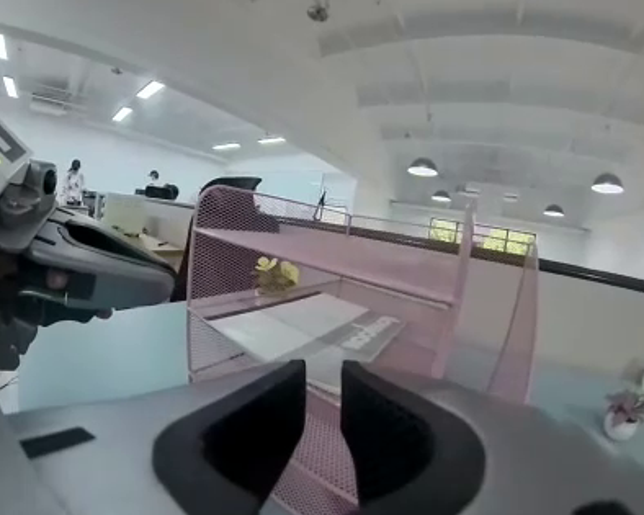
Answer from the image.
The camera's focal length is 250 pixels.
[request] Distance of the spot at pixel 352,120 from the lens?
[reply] 12.7 ft
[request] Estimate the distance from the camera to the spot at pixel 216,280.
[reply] 0.8 ft
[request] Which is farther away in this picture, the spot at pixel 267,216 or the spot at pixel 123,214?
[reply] the spot at pixel 123,214
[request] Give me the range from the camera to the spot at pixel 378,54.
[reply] 8.7 ft
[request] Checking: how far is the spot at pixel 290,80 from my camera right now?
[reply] 9.2 ft
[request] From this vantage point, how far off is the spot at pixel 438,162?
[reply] 14.9 ft
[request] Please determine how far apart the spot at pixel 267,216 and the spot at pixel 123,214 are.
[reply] 5.0 ft
